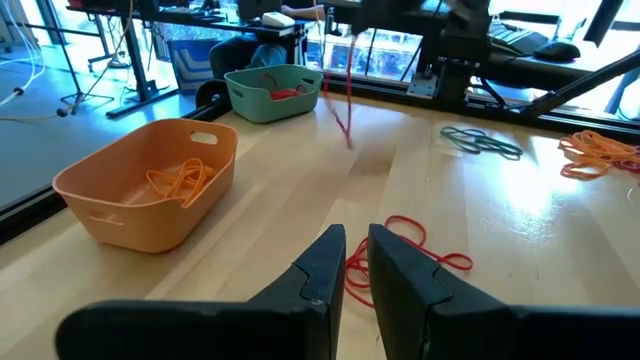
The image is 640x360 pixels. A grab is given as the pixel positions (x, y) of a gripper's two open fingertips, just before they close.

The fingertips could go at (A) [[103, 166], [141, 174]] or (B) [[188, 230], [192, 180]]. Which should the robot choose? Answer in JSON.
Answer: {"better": "A", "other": "too_narrow"}

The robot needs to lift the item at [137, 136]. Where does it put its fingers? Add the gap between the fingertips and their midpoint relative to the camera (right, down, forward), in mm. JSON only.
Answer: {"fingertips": [[148, 199], [232, 205]], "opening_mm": 84, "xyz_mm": [-132, 19, 322]}

